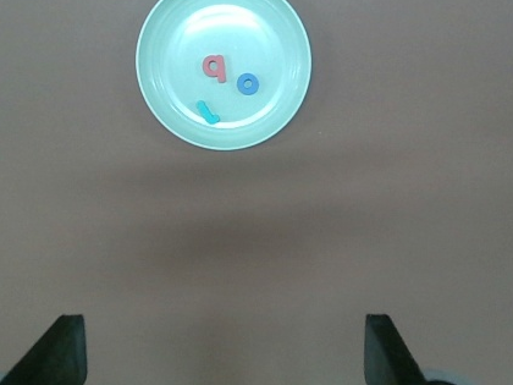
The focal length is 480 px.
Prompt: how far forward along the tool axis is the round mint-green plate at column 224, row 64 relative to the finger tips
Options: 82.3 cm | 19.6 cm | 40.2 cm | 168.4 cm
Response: 40.2 cm

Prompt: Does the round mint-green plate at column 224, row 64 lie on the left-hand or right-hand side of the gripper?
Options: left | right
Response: left

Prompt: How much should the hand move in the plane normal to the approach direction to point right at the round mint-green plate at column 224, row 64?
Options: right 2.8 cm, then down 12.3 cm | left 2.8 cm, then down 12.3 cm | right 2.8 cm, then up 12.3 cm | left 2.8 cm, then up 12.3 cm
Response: left 2.8 cm, then up 12.3 cm

